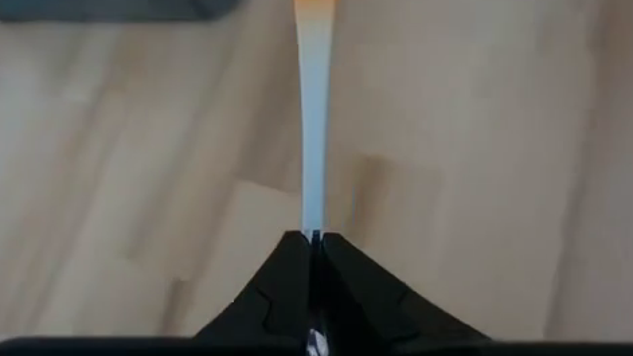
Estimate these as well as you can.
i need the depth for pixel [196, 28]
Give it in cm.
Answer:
22.6 cm.
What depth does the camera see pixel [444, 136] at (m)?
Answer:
0.190 m.
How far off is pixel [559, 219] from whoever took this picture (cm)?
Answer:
17.4 cm.
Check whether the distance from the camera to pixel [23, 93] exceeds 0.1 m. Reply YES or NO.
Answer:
YES.
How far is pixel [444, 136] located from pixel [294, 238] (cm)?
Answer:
11.1 cm.
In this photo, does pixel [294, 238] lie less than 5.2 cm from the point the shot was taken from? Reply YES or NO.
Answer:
NO.
